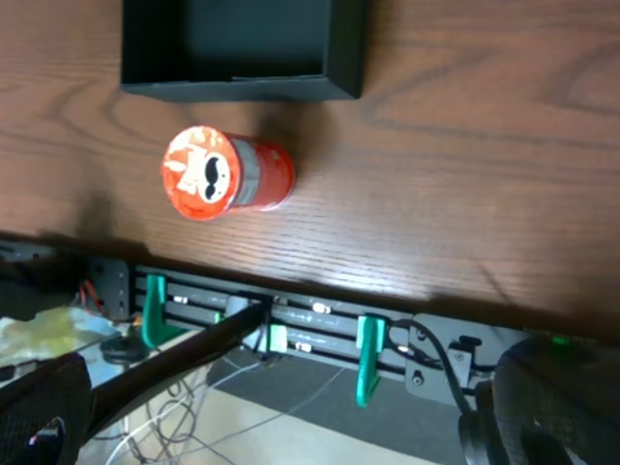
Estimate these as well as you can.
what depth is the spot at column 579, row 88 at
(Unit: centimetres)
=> About 30.2cm
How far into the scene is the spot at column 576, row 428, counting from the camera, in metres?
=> About 0.071m
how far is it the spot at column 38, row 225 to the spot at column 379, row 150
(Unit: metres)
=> About 0.463m
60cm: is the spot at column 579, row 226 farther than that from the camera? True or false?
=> False
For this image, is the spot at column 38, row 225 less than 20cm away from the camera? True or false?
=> False
